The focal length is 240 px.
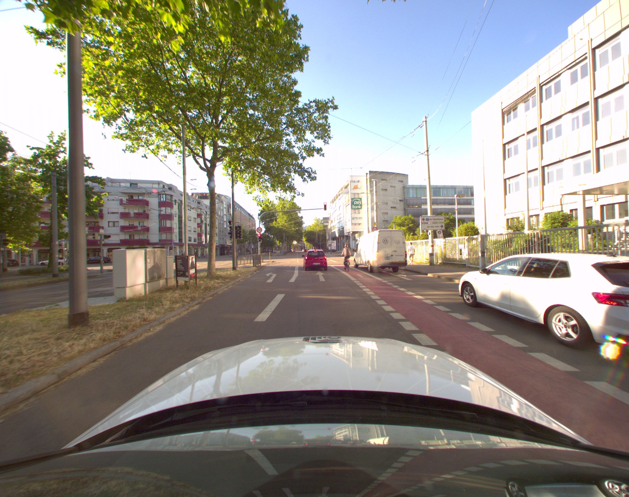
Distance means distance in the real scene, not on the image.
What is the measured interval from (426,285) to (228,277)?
8.94 m

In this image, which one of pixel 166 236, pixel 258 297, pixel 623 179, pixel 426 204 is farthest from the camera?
pixel 426 204

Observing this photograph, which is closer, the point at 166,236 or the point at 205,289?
the point at 205,289

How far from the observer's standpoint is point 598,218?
21.9 m

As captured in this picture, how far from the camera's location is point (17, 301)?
8.45 meters

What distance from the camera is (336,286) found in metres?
9.48

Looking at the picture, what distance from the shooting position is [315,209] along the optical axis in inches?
975

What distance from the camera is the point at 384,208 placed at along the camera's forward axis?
245ft

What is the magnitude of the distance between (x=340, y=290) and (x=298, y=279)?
369 centimetres

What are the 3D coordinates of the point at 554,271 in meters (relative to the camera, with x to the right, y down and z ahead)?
(3.99, 0.41, 3.98)

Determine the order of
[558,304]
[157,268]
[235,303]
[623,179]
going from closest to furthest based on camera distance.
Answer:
1. [558,304]
2. [235,303]
3. [157,268]
4. [623,179]

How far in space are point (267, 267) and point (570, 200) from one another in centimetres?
3095

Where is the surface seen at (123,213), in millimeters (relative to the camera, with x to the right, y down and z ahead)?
(-39941, -6859, 48154)

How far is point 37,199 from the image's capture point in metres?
21.4

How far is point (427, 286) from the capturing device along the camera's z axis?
9381mm

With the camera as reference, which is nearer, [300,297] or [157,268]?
[300,297]

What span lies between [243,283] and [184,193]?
438 cm

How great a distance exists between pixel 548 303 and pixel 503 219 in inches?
1380

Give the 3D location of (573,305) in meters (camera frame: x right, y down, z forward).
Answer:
(3.81, 0.86, 3.53)

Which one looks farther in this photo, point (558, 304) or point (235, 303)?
point (235, 303)

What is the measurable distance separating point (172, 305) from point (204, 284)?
3.22 metres

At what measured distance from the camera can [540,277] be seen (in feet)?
13.8

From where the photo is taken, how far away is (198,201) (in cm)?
7353
